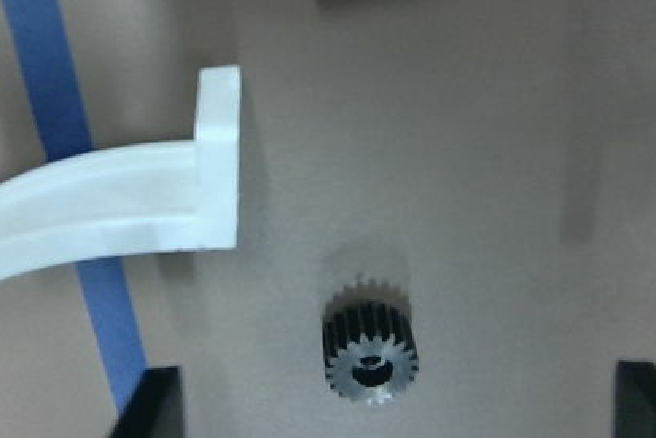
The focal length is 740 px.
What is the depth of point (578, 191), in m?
0.16
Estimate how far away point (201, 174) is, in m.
0.12
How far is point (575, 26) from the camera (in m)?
0.14
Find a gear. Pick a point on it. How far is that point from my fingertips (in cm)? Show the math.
Where the fingertips would meet: pixel (394, 384), depth ≈ 16.0 cm
Gear: pixel (367, 338), depth ≈ 16.1 cm
Ahead = object depth − fingertip depth = 16.1 − 16.0 = 0.1 cm
Right of the fingertips ≈ -0.6 cm
Down from the fingertips ≈ -1.0 cm
Straight-line distance = √(ahead² + right² + down²) = √(0.1² + (-0.6)² + (-1.0)²) = 1.2 cm
